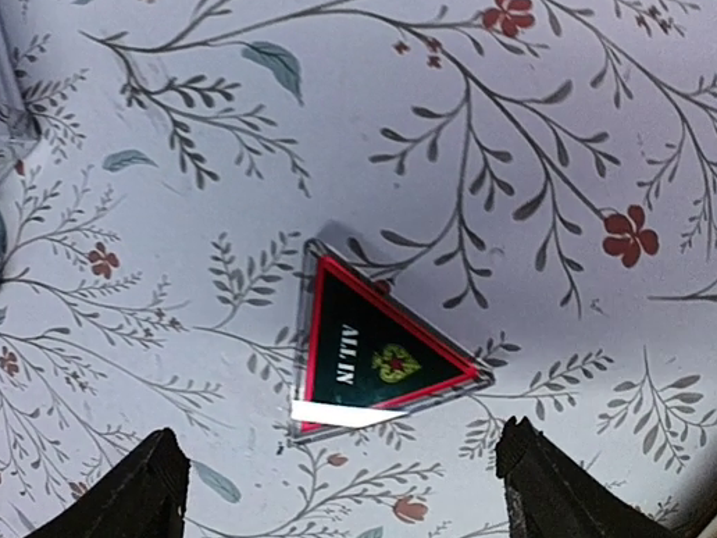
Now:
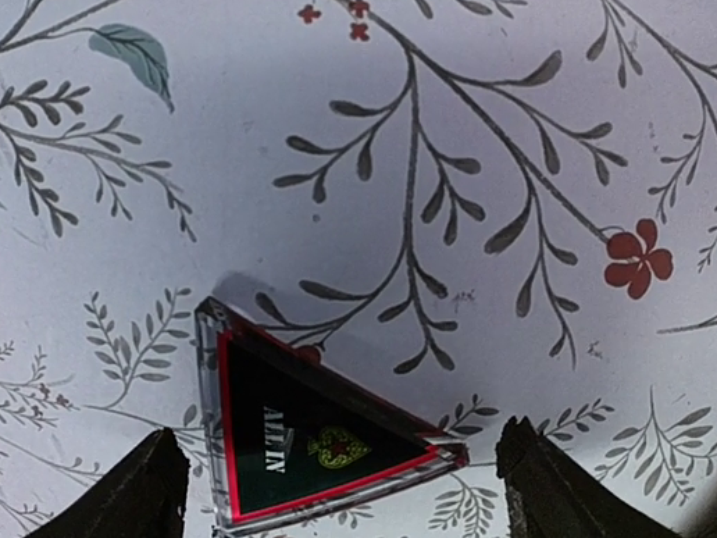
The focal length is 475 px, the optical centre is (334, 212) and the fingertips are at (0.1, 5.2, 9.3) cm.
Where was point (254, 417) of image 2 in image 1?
[335, 334]
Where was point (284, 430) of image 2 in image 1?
[356, 345]
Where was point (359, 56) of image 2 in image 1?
[433, 78]
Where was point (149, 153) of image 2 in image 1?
[281, 133]
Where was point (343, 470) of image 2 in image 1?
[397, 384]
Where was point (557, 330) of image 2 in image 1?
[566, 285]
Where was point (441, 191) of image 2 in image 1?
[484, 173]
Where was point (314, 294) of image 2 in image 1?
[390, 240]
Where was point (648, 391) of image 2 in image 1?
[642, 349]
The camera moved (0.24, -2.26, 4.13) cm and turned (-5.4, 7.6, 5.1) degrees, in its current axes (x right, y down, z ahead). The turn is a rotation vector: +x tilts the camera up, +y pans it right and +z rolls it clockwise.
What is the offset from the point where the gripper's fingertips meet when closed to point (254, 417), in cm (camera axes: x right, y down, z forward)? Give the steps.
Match in image 1: (335, 334)
Lens distortion: too large to triangulate
Estimated depth ≈ 10.0 cm
Right of the camera ≈ -1.8 cm
Down from the camera ≈ 4.7 cm
From the fingertips = (right, down, depth) − fingertips = (-1.8, 4.7, 10.0) − (0.1, 5.2, 9.3) = (-1.9, -0.5, 0.7) cm
Between the fingers? maybe
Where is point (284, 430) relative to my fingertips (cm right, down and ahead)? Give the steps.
Match in image 1: (356, 345)
Lens distortion: too large to triangulate
Estimated depth ≈ 10.0 cm
Right of the camera ≈ -1.1 cm
Down from the camera ≈ 4.9 cm
From the fingertips = (right, down, depth) − fingertips = (-1.1, 4.9, 10.0) − (0.1, 5.2, 9.3) = (-1.2, -0.3, 0.7) cm
Between the fingers? maybe
